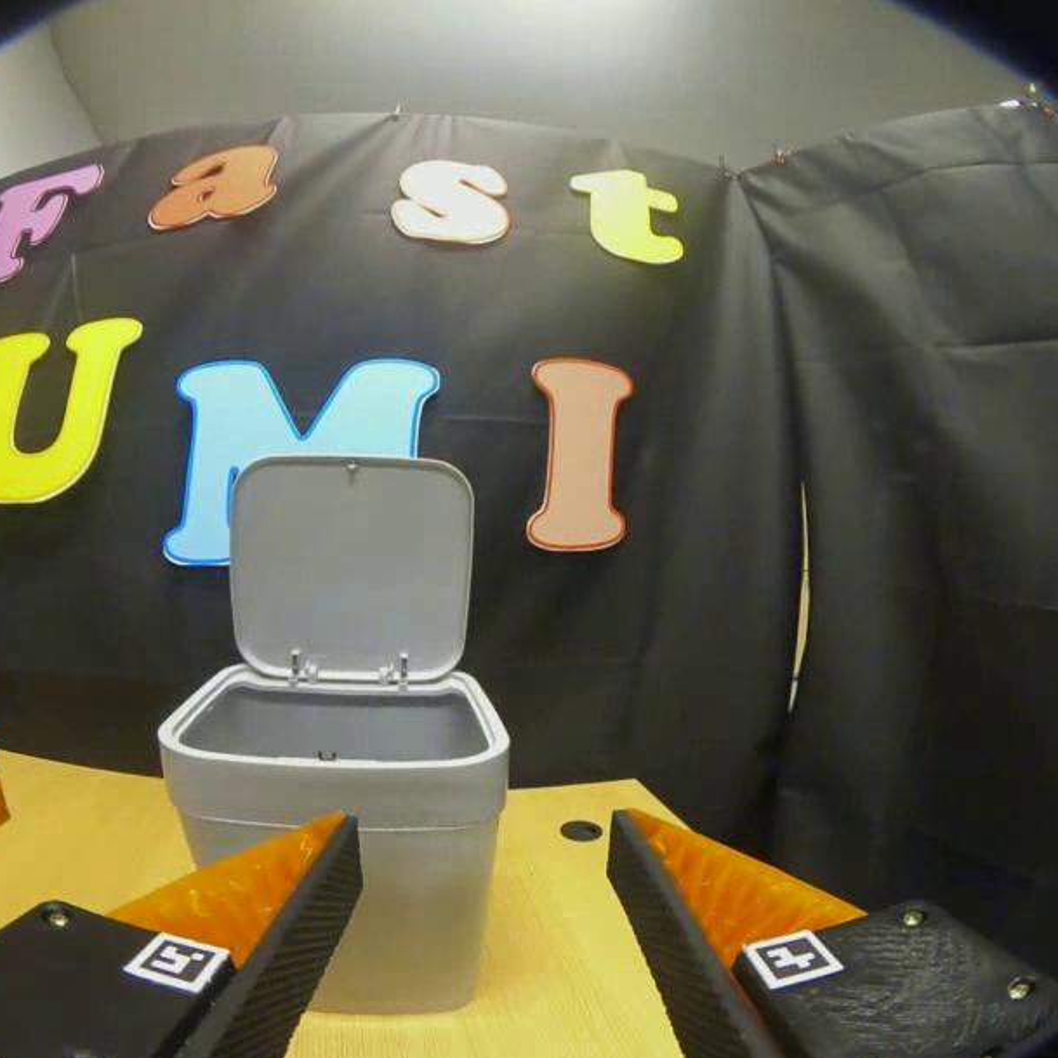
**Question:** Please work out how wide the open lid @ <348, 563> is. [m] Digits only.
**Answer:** 0.196

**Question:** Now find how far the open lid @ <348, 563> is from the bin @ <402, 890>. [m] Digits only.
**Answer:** 0.274

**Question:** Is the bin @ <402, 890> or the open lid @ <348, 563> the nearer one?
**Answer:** bin

